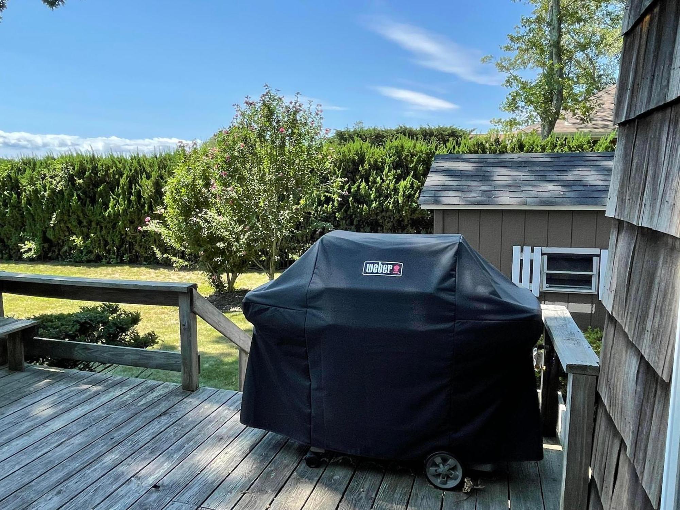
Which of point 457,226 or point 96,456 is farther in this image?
point 457,226

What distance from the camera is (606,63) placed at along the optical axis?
2603 centimetres

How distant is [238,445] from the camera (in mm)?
2990

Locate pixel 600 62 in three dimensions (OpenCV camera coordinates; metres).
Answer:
(13.44, -9.93, 26.20)

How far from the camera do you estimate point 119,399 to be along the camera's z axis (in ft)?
12.1

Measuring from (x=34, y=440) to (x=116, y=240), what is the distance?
1016 centimetres

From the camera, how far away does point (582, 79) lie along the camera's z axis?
15562mm

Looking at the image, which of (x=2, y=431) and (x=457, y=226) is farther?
(x=457, y=226)

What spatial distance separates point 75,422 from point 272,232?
5587 millimetres

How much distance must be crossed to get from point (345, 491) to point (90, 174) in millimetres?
12202

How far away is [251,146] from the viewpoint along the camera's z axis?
870 cm

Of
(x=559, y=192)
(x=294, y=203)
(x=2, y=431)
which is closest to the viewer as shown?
(x=2, y=431)

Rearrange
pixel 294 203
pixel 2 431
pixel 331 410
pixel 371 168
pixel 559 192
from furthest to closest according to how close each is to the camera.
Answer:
pixel 371 168, pixel 294 203, pixel 559 192, pixel 2 431, pixel 331 410

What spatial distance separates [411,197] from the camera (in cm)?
1036

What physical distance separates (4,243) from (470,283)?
14.7m

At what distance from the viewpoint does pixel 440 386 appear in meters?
2.41

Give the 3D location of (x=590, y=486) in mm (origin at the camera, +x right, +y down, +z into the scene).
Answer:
(983, 907, 1993)

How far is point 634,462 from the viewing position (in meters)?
1.31

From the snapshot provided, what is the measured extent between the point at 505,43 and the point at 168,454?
17.0 metres

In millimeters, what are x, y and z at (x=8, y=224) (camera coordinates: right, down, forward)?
(-8699, -799, 13344)

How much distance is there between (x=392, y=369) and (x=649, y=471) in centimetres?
137

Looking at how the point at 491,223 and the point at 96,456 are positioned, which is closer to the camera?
the point at 96,456

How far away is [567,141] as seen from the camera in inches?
368
